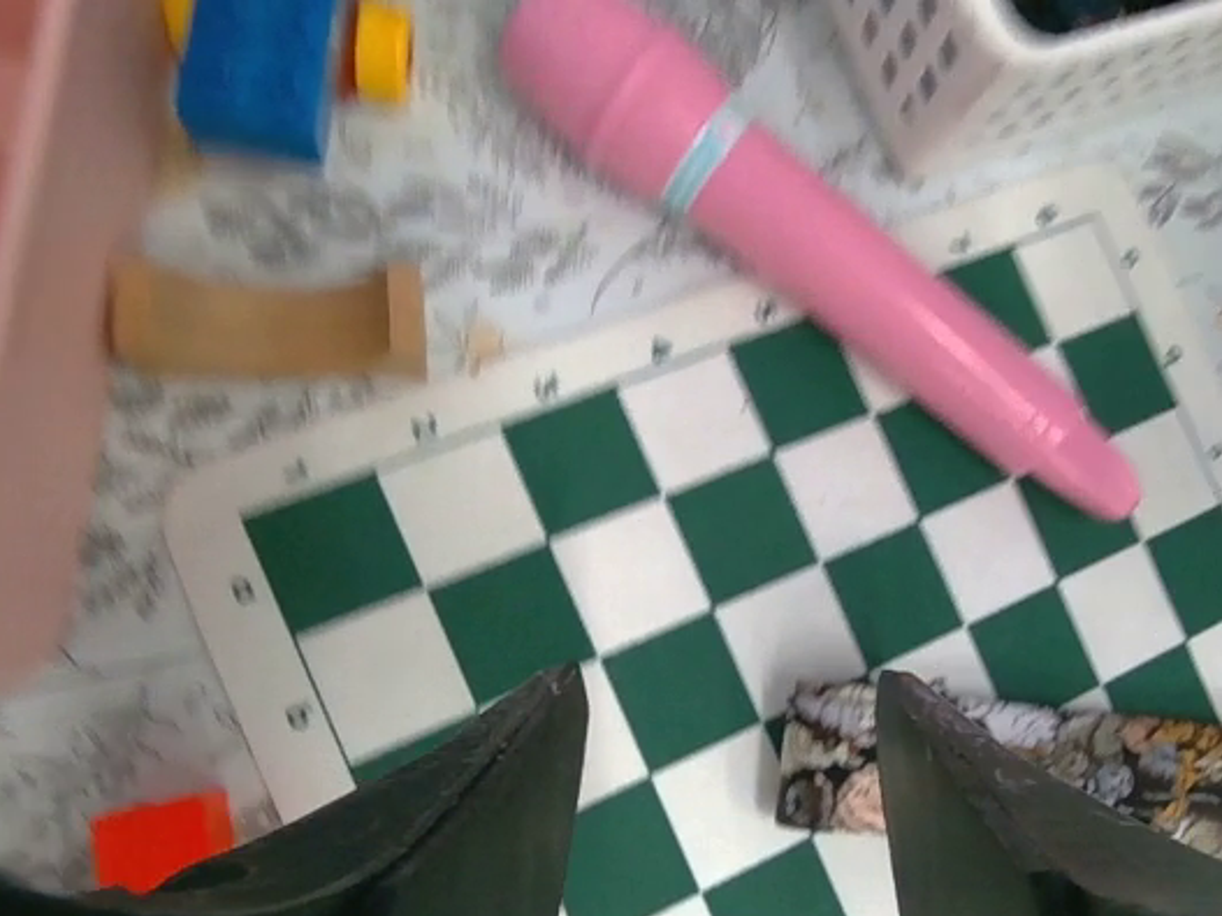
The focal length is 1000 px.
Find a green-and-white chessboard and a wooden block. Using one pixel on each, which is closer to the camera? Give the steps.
Green-and-white chessboard: pixel (671, 509), depth ≈ 30.1 cm
Wooden block: pixel (193, 325), depth ≈ 25.8 cm
Depths: 25.8 < 30.1
Closer: wooden block
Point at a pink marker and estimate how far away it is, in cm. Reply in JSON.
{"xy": [617, 82], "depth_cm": 27.0}
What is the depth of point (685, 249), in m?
0.313
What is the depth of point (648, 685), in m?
0.292
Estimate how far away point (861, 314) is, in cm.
29.6
